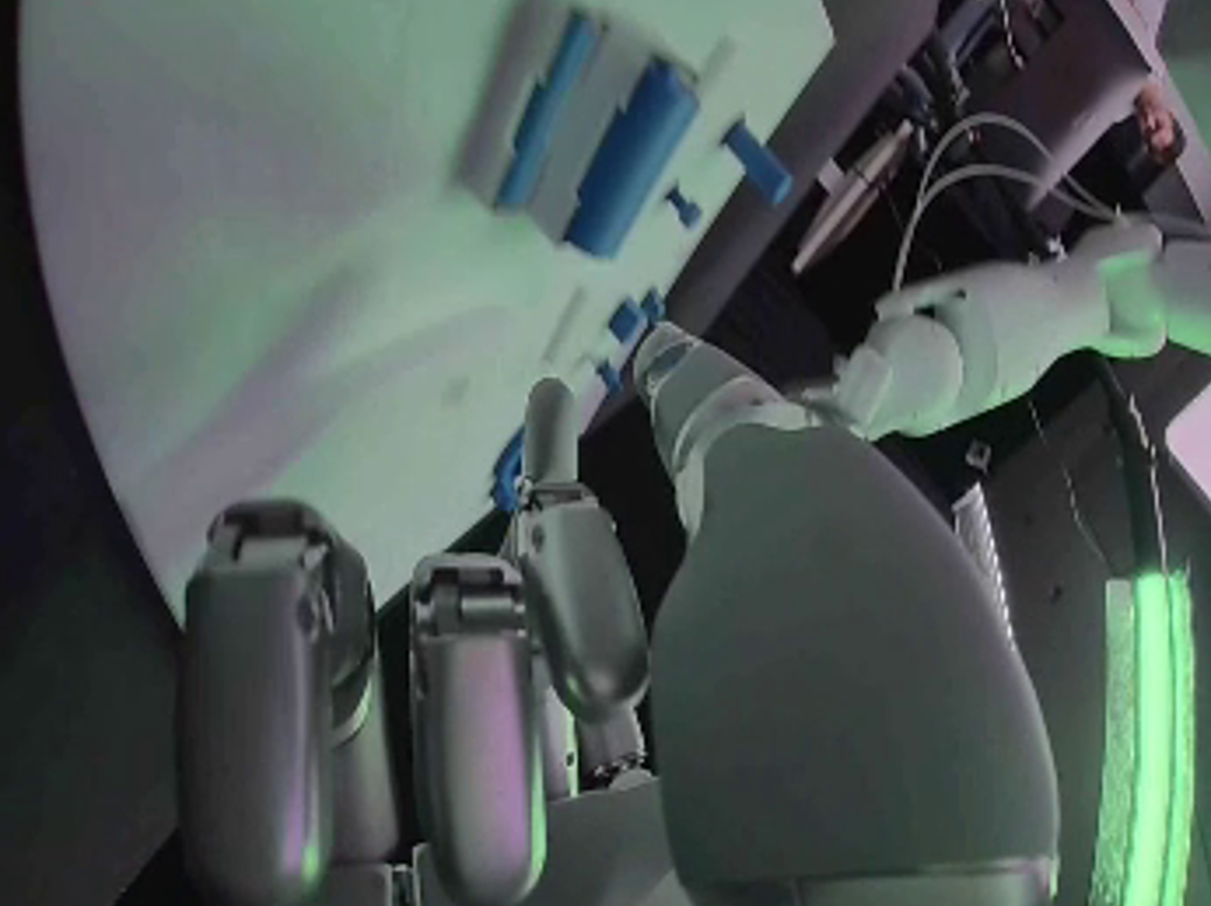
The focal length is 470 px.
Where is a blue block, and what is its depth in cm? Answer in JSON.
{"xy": [638, 145], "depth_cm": 13.5}
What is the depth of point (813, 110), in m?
0.36
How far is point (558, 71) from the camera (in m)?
0.10
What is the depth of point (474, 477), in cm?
32.3
